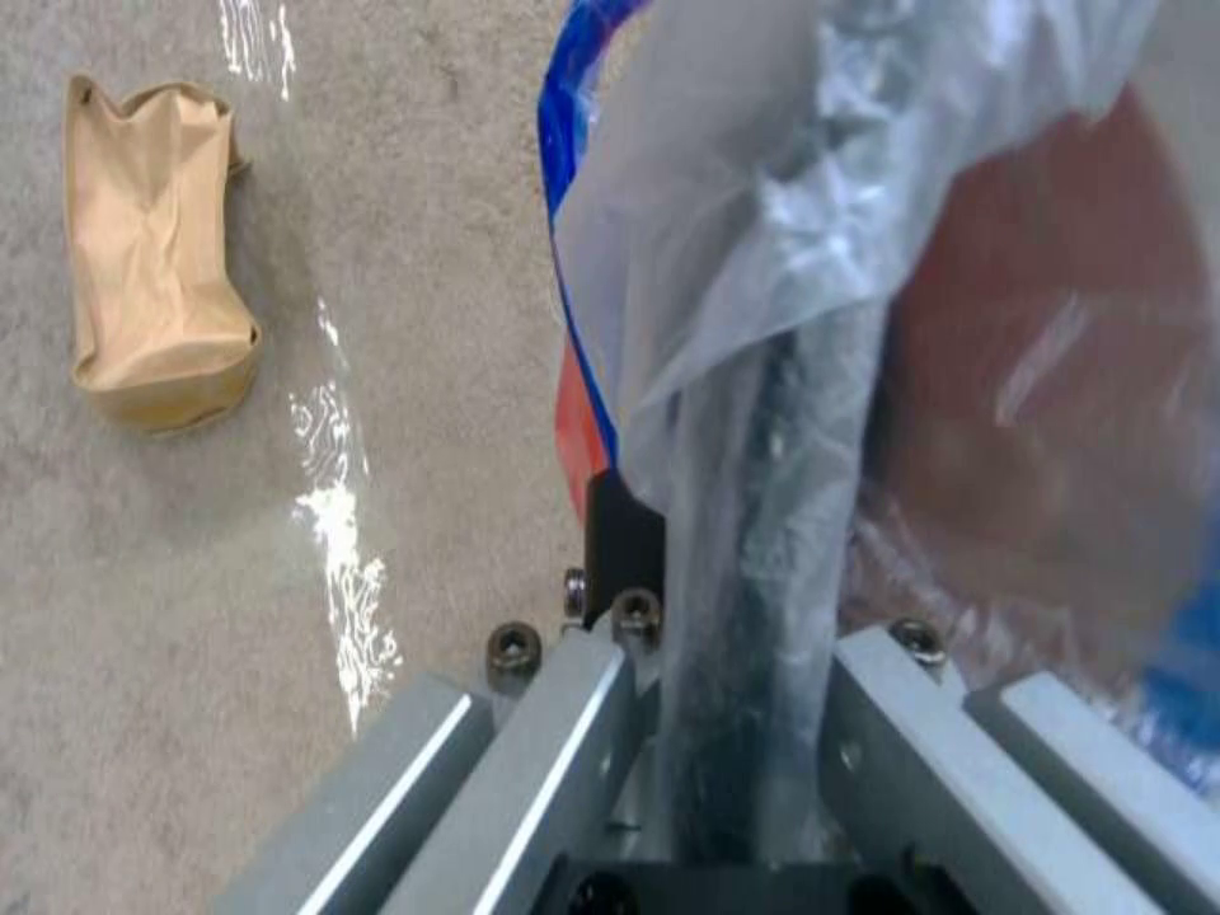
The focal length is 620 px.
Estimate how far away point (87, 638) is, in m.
0.39
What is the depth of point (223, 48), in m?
0.41
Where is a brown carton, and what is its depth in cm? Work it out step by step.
Pixel: (151, 304)
Opposite edges: (68, 256), (225, 247)
Size in pixels = √((225 − 68)² + (256 − 247)²) = 157 px
Real size ≈ 8.6 cm
Depth = focal length × real size / size in pixels = 620 × 8.6 / 157 = 34.0 cm
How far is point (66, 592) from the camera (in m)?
0.39
